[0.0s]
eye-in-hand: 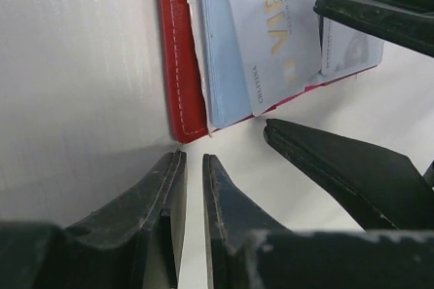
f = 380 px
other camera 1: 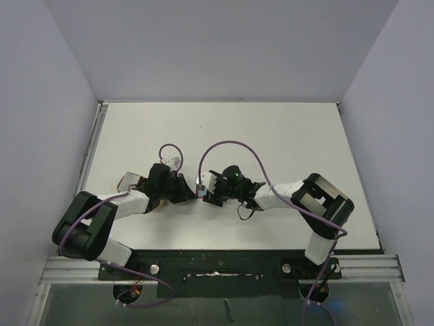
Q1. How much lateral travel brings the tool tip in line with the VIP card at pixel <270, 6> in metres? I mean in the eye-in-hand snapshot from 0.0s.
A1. Laterally, the VIP card at pixel <270, 6> lies away from the gripper tips by 0.036 metres right.

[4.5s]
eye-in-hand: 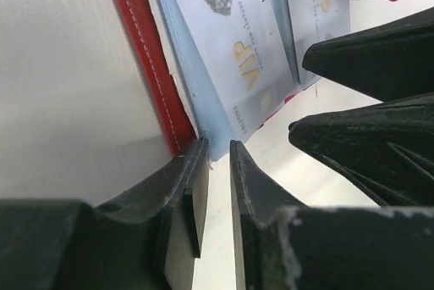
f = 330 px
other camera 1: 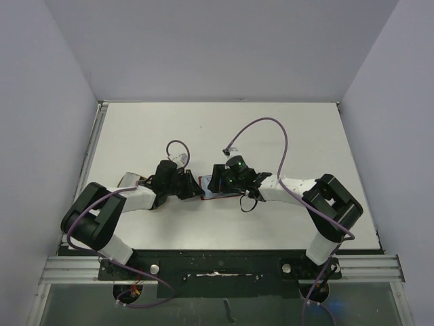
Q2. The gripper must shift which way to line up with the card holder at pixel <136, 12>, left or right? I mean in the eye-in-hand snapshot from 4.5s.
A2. The side of the gripper that the card holder at pixel <136, 12> is on is the left.

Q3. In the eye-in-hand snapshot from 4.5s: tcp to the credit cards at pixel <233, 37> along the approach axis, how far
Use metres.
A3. The along-axis distance from the fingertips to the credit cards at pixel <233, 37> works out to 0.047 metres.

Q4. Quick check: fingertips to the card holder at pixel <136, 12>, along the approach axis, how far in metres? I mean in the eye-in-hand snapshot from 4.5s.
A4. Measured along the approach axis, the fingertips are short of the card holder at pixel <136, 12> by 0.031 metres.

